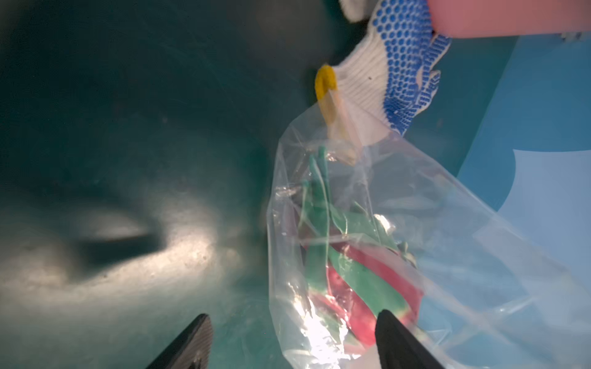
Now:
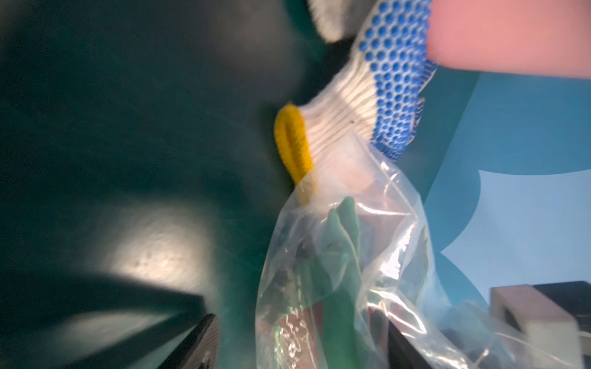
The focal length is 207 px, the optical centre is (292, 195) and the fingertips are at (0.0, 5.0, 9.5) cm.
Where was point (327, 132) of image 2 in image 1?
[351, 85]
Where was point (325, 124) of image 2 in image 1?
[350, 79]
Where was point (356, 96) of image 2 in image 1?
[373, 58]
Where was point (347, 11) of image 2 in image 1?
[365, 1]
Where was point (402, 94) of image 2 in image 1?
[406, 54]
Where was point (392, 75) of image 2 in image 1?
[397, 40]
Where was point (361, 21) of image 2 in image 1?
[373, 5]
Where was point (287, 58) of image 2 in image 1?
[324, 36]
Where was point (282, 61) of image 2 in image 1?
[321, 37]
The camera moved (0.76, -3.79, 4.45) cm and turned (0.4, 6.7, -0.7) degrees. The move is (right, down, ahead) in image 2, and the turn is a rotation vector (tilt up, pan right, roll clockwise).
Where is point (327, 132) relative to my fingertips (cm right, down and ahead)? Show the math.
In image 1: (351, 85)
Lens distortion: small, but non-square pixels can throw off triangulation
Depth ≈ 9.4 cm
Right of the camera ≈ 1.6 cm
Down from the camera ≈ -2.7 cm
Offset = (right, down, depth) − fingertips = (1.6, -2.7, 9.4) − (0.0, 5.0, 9.5) = (1.6, -7.7, -0.1) cm
Would closing now pinch that exact spot? no
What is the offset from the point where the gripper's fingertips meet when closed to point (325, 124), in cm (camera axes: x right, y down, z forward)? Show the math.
In image 1: (350, 79)
Lens distortion: small, but non-square pixels can throw off triangulation
Depth ≈ 9.1 cm
Right of the camera ≈ 1.5 cm
Down from the camera ≈ -2.9 cm
Offset = (right, down, depth) − fingertips = (1.5, -2.9, 9.1) − (0.0, 5.0, 9.5) = (1.5, -7.9, -0.4) cm
Would closing now pinch that exact spot? no
